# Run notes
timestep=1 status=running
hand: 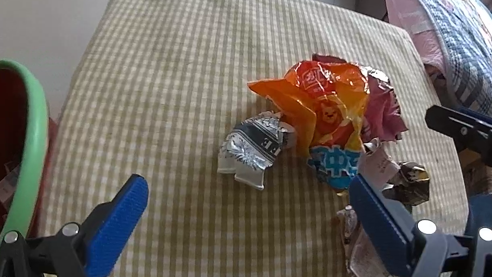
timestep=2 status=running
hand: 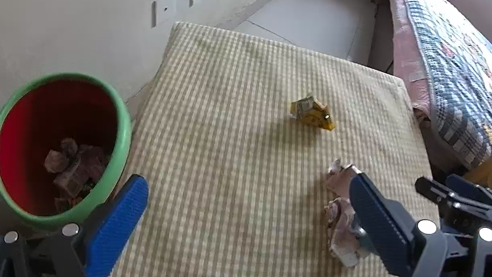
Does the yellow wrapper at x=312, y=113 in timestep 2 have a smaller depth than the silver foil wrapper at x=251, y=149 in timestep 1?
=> no
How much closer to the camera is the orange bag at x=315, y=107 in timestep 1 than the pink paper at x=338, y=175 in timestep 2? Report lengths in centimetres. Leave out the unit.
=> 11.4
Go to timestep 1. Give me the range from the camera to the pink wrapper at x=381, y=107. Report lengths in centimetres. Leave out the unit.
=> 23.0
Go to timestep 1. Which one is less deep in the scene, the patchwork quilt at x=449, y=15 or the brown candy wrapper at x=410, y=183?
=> brown candy wrapper
